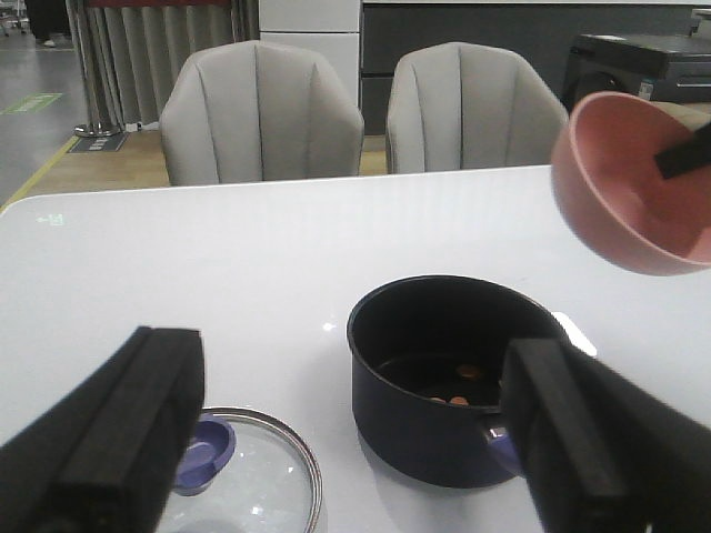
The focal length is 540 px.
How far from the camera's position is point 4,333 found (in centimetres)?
55.4

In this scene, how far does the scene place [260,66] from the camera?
1.36m

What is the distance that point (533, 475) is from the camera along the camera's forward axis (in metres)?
0.09

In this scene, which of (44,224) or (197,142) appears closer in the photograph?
(44,224)

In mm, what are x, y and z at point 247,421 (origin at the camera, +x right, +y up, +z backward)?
(-89, -147, -447)

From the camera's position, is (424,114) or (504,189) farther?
(424,114)

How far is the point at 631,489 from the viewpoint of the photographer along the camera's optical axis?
7.6 centimetres

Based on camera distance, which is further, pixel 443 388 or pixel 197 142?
pixel 197 142

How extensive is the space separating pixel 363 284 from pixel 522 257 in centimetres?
22.1

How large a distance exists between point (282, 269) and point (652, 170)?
0.43 metres

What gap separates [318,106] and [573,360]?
1307mm

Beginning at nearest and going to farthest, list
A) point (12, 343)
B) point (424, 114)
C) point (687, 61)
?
point (12, 343) < point (424, 114) < point (687, 61)

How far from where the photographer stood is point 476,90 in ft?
4.73

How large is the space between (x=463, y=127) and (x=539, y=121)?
0.626ft

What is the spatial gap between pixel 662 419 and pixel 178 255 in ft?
2.24

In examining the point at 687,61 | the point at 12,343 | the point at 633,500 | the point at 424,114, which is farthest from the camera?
the point at 687,61

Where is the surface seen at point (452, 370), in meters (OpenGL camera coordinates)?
(0.089, -0.119, -0.505)

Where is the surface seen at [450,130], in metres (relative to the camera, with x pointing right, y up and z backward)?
(0.249, 0.296, -1.448)

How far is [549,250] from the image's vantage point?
0.73 meters

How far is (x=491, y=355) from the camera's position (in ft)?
1.62

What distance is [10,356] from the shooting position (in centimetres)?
52.3

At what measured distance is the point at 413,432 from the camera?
373 mm

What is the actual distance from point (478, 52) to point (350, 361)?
1162 millimetres
